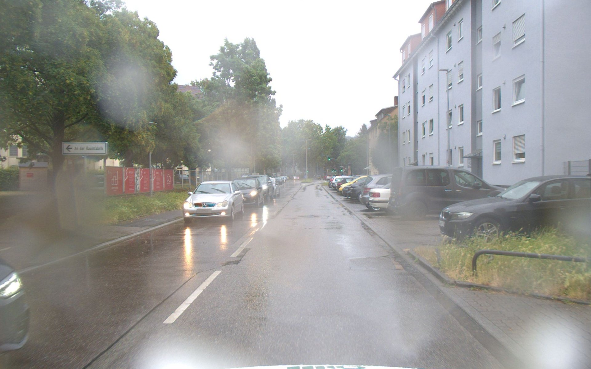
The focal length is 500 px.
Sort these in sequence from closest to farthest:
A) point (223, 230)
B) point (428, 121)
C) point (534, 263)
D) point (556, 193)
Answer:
point (534, 263) < point (556, 193) < point (223, 230) < point (428, 121)

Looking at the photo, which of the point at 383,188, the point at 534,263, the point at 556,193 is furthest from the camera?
the point at 383,188

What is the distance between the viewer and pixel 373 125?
79416mm

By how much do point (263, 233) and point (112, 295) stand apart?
6.99 m

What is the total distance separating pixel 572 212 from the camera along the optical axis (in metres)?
10.1

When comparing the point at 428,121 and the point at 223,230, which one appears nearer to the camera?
the point at 223,230

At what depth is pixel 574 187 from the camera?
10.4 metres

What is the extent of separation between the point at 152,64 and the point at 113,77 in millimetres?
7448

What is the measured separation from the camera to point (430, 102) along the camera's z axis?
4253 centimetres

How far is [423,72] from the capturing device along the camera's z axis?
4532 centimetres

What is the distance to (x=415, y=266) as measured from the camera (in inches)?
330

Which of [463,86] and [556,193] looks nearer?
[556,193]

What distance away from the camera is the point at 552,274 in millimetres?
6441

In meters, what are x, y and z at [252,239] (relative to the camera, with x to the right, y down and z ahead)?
(-1.11, 1.30, 11.60)

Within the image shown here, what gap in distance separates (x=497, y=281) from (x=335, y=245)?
178 inches

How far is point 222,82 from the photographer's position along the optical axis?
37891mm

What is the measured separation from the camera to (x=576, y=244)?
719cm

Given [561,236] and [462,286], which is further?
[561,236]

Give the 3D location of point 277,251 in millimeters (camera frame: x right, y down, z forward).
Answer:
(-460, 1317, 9820)

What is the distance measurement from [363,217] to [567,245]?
33.8 feet

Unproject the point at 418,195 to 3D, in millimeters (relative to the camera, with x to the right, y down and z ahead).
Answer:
(3979, 448, 16773)

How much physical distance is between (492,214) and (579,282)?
438cm

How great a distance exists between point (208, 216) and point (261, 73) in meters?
23.0
